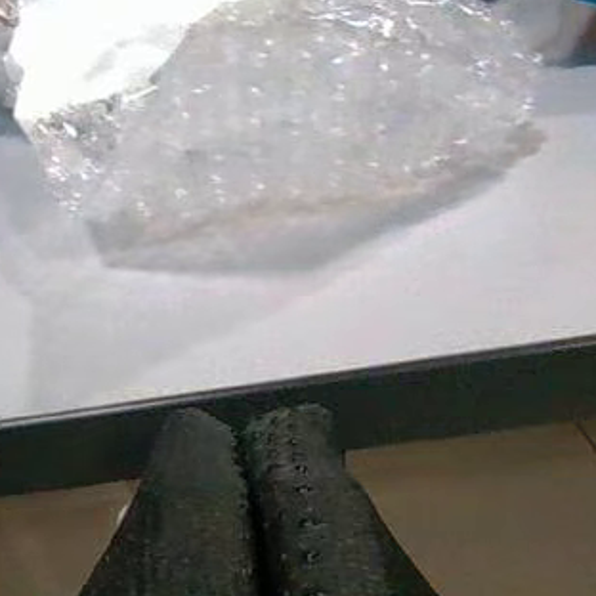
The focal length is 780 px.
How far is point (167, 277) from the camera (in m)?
0.165
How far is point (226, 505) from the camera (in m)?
0.073
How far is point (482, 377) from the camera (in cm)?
14.2
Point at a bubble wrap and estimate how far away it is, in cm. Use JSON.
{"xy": [358, 88], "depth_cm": 15.3}
